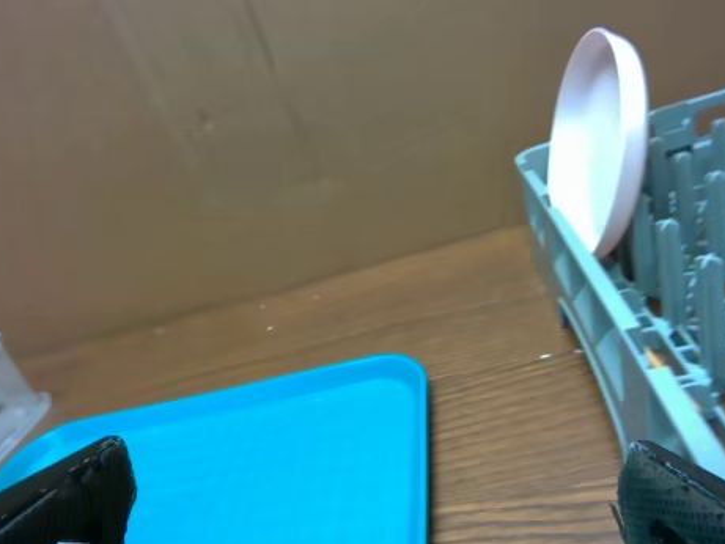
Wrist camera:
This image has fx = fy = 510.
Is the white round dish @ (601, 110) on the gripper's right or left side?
right
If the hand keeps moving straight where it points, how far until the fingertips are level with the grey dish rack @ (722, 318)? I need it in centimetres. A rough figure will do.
17
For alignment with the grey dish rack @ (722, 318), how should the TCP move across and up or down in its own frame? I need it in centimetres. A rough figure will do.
19 right, then 6 down
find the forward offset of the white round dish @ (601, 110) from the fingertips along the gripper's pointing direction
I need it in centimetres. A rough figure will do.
38
